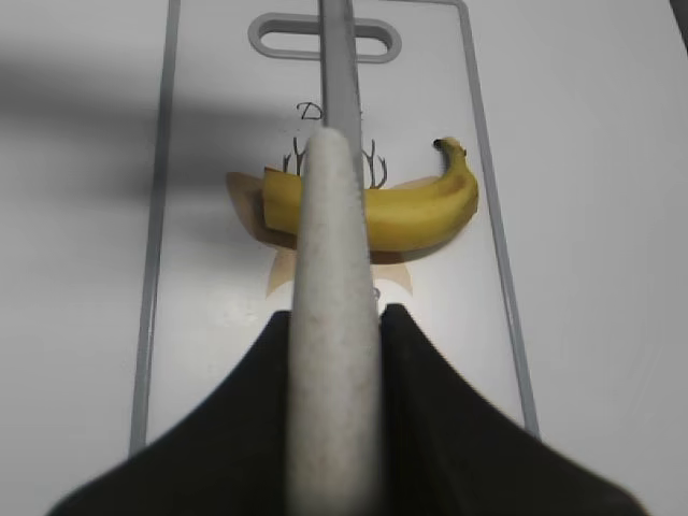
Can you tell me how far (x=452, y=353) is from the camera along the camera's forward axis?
32.1 centimetres

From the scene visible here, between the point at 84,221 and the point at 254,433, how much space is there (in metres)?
0.294

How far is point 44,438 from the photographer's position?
284 millimetres

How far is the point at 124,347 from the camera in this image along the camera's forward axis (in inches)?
11.90

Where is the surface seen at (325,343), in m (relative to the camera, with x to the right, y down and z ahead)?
(-0.004, 0.019, 0.094)

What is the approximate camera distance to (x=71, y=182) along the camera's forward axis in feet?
1.086

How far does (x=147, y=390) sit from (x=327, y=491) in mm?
244

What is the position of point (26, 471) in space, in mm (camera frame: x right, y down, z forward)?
(-167, 123, 278)

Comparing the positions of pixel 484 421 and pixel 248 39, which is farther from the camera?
pixel 248 39

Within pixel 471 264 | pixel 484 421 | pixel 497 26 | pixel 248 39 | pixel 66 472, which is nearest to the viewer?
pixel 484 421

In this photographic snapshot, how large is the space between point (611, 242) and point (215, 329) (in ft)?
0.876

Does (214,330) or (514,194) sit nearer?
(214,330)

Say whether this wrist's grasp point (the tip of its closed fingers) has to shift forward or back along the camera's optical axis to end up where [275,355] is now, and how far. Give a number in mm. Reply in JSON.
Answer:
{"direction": "back", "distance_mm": 27}

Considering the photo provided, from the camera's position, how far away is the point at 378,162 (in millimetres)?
361

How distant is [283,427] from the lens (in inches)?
3.38

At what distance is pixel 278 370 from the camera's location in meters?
0.089

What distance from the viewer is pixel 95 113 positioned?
34.8 centimetres

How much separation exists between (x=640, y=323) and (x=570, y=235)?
0.070 meters

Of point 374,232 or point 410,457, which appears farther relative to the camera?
point 374,232

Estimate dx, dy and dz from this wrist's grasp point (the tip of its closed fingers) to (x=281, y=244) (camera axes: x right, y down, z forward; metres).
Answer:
(-0.040, -0.021, 0.209)

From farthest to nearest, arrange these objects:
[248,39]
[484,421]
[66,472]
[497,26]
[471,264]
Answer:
[497,26], [248,39], [471,264], [66,472], [484,421]

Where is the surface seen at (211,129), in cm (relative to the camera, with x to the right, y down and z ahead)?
(-9.0, -7.2, 35.3)

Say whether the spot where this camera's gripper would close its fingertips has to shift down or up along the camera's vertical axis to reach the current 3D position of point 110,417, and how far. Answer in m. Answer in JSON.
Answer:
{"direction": "down", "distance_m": 0.073}

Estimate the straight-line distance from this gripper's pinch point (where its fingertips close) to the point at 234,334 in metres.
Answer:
0.200

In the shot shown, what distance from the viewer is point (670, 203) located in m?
0.378

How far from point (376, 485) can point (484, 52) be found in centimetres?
37.9

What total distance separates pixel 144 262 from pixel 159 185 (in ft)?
0.170
